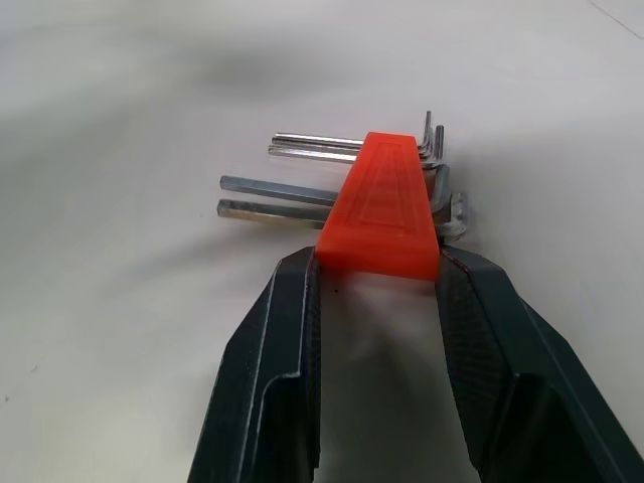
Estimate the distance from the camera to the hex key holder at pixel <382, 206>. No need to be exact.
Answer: 0.10 m
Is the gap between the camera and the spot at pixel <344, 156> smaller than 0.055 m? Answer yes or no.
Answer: no
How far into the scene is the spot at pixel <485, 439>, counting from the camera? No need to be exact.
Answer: 0.06 m
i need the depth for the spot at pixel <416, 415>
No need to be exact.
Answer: 0.08 m
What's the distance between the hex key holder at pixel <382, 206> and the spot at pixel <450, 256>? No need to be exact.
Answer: 0.02 m
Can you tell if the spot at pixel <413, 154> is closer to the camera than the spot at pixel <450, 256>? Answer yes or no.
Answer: no
